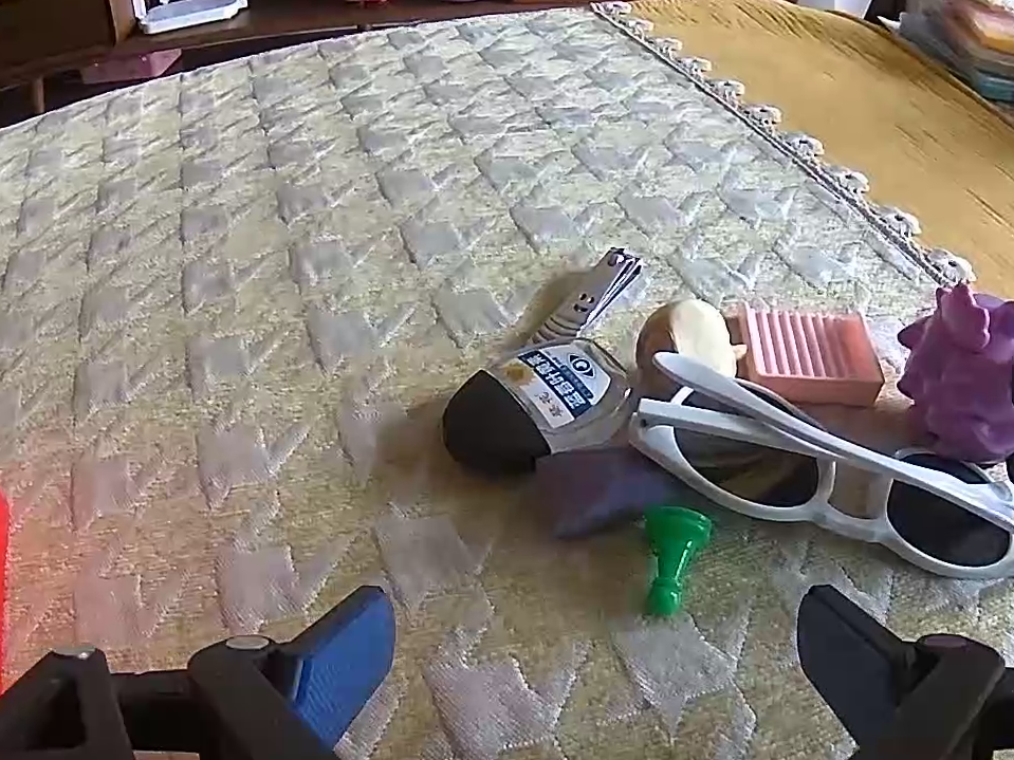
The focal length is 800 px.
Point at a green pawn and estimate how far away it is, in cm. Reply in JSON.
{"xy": [673, 552], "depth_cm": 19.0}
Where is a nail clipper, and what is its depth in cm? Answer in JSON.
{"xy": [596, 298], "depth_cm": 26.1}
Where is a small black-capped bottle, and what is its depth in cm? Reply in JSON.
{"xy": [533, 409], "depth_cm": 21.2}
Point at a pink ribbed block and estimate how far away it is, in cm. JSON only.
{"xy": [808, 353], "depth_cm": 24.7}
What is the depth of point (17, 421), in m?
0.21
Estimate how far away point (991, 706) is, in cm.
8.0
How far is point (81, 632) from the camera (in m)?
0.17
